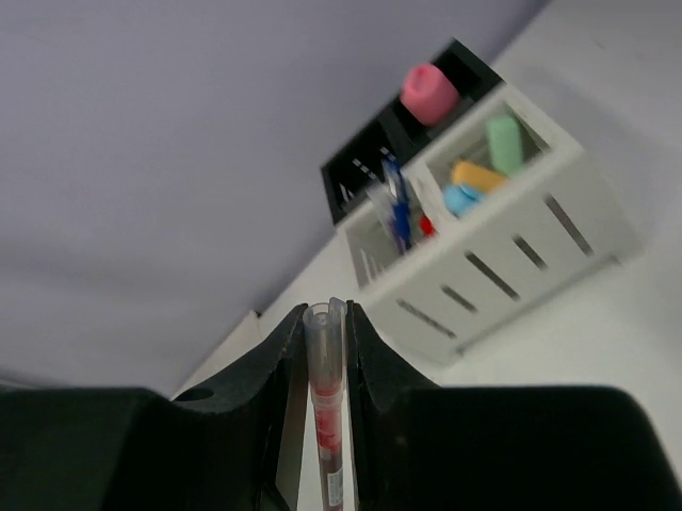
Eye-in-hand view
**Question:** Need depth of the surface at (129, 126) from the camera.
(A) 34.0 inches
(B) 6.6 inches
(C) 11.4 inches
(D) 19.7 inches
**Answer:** (D)

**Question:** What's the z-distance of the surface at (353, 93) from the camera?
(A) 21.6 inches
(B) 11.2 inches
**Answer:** (A)

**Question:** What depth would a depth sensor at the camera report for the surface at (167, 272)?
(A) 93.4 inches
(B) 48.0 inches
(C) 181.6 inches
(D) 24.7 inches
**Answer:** (D)

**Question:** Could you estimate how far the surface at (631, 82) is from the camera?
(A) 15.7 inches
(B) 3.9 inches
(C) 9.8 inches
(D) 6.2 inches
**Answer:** (A)

